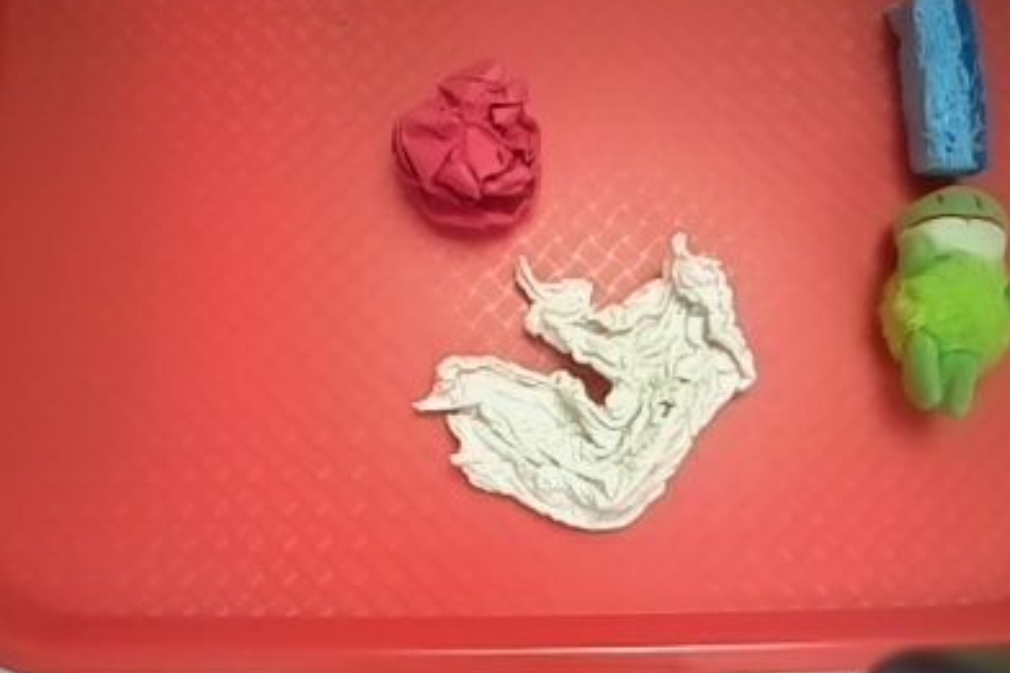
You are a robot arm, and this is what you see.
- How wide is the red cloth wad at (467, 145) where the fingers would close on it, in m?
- 0.05 m
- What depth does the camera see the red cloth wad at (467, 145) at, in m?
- 0.30 m
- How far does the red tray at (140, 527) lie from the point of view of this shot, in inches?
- 12 in
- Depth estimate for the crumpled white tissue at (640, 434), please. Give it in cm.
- 31 cm
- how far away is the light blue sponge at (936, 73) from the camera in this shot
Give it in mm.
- 307 mm
